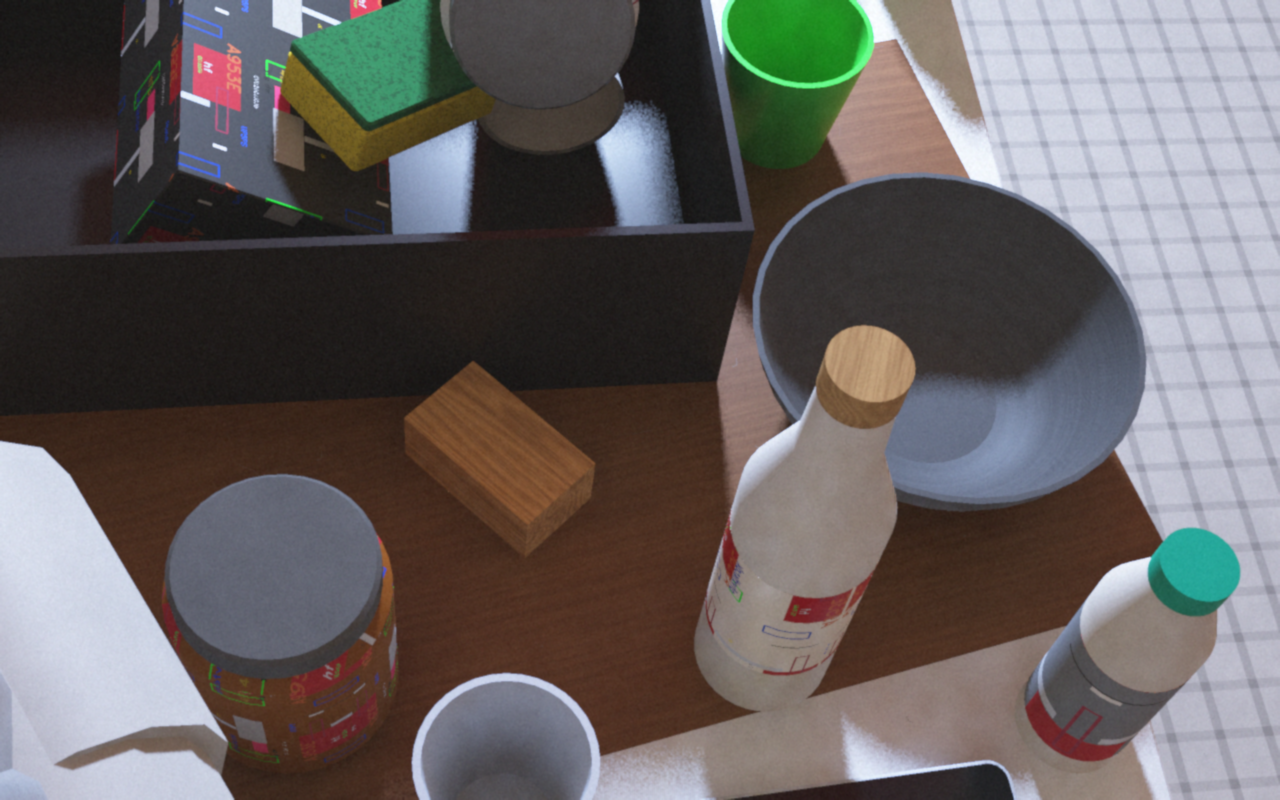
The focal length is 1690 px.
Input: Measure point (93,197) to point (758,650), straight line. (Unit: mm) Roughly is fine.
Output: 410
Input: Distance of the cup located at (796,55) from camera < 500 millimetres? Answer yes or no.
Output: no
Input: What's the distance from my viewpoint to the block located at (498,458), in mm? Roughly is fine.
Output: 752
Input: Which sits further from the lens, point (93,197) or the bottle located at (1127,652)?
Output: point (93,197)
